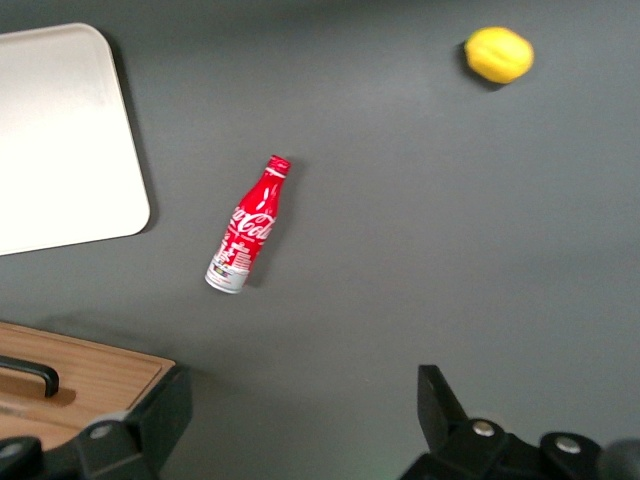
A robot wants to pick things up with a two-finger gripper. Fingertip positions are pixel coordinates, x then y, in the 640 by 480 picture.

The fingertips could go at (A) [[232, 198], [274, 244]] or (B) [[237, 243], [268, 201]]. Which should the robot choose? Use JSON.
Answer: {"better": "A", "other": "too_narrow"}

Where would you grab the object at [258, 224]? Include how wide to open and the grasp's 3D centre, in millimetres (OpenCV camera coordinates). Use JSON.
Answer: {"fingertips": [[228, 210], [277, 234]], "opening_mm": 71, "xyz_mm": [-95, -23, 512]}

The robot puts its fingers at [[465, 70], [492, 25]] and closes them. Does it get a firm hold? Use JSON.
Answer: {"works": true}

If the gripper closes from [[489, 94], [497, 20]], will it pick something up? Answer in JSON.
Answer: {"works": true}

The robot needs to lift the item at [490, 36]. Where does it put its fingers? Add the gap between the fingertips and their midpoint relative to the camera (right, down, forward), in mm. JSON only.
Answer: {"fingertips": [[475, 87], [515, 30]], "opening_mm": 81, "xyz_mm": [215, -229, 482]}

